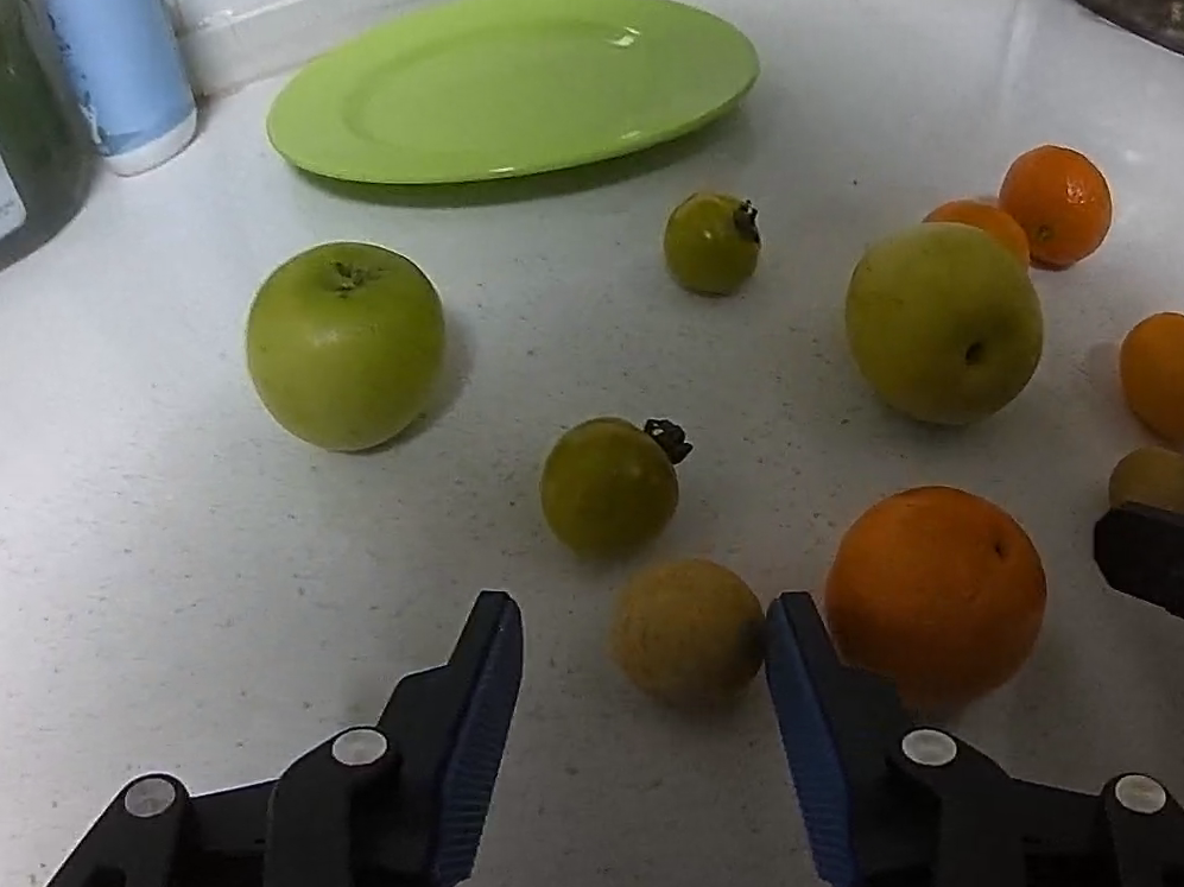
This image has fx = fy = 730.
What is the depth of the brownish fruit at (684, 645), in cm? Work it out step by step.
Real size ≈ 2.7 cm
Opposite edges: (662, 706), (714, 563)
Size in the image = √((714 - 662)² + (706 - 563)²) = 152 px
Depth = focal length · real size / size in the image = 730 · 2.7 / 152 = 13.0 cm
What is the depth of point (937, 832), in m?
0.060
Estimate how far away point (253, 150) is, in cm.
29.5
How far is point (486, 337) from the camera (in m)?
0.202
